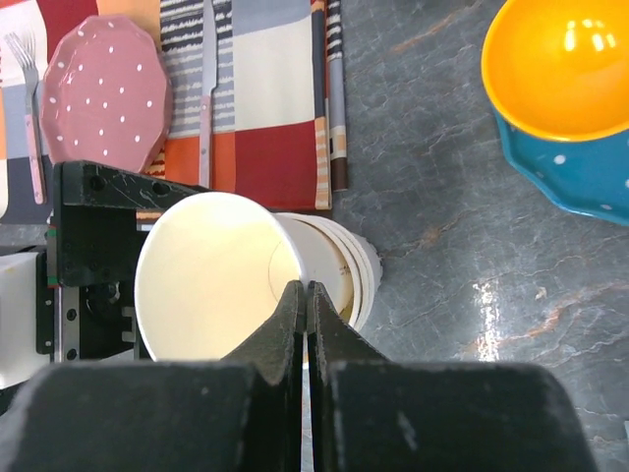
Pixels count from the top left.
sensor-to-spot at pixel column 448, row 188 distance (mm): 327
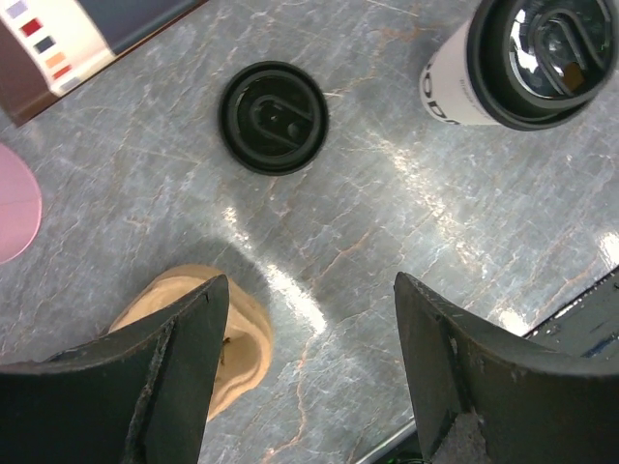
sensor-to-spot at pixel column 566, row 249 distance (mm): 362
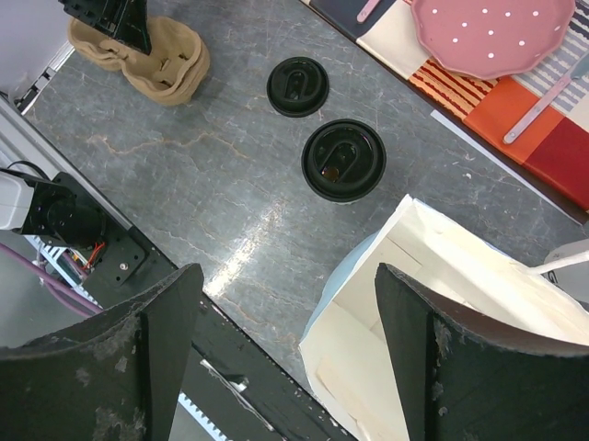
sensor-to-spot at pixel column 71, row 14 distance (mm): 418
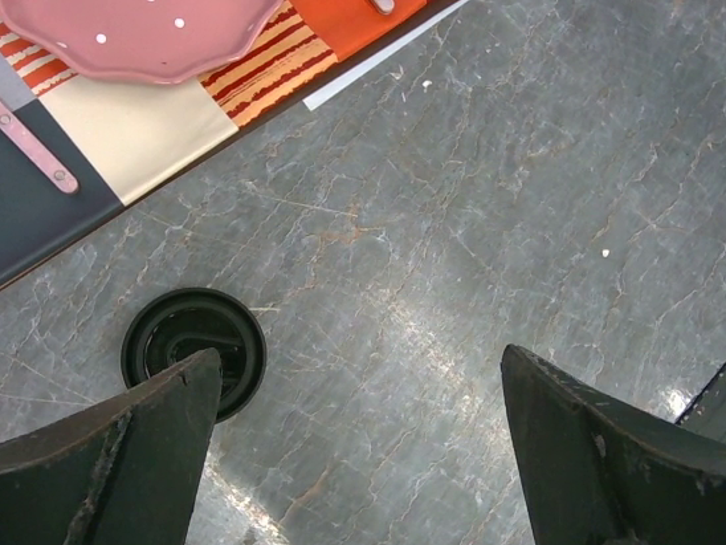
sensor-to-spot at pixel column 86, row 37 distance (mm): 345
